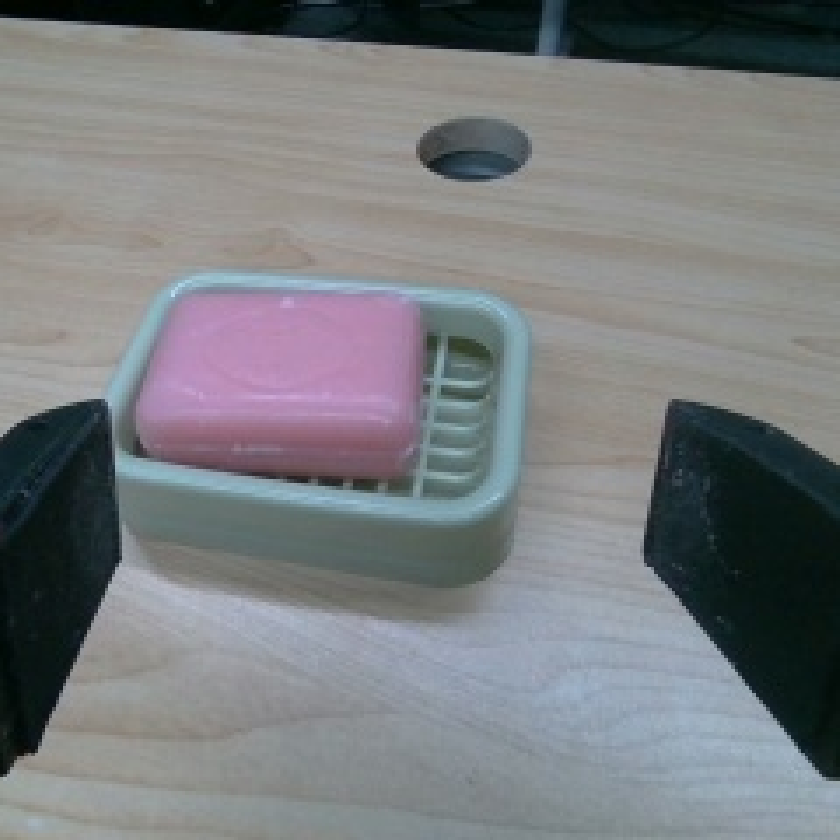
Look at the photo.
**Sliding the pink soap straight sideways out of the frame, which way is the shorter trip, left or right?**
left

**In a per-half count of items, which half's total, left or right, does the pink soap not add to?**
right

